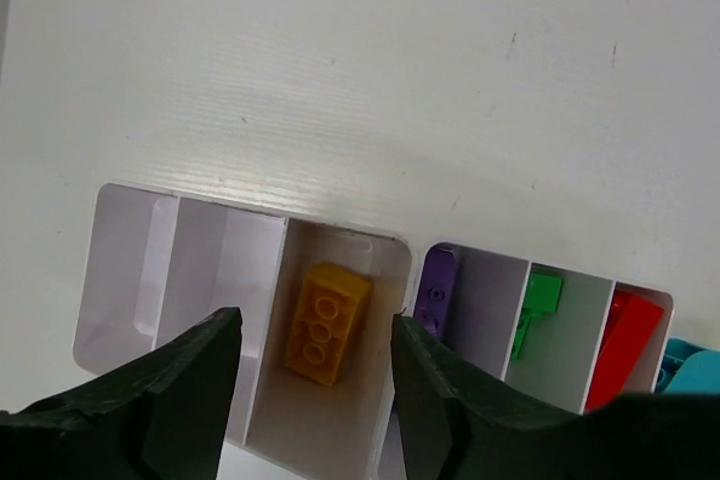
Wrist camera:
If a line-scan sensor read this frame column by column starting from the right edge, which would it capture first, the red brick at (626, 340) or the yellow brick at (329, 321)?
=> the red brick
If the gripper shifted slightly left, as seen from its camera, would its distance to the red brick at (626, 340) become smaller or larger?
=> larger
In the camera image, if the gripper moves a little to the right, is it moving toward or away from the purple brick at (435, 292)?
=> toward
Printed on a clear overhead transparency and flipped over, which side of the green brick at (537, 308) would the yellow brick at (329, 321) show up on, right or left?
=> right
